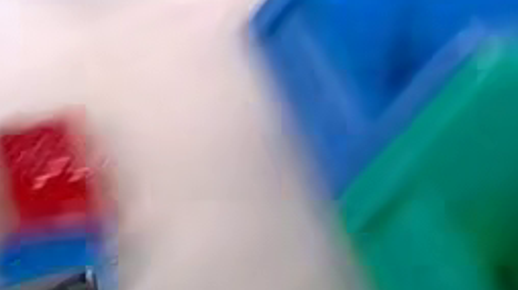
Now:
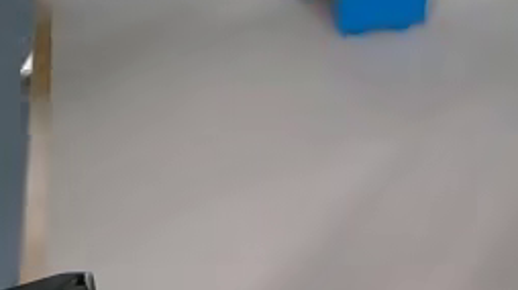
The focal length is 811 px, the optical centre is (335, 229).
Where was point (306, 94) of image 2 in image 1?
out of view
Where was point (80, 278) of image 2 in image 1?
on the gripper
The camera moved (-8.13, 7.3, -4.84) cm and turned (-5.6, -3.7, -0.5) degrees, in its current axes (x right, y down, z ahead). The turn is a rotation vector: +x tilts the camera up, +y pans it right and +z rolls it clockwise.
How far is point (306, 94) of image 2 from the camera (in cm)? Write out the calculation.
In image 1: out of view, so can't triangulate
Depth ≈ 26.1 cm
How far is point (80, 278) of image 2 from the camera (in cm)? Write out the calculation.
In image 1: it moves with the camera, so can't triangulate
Depth ≈ 9.8 cm
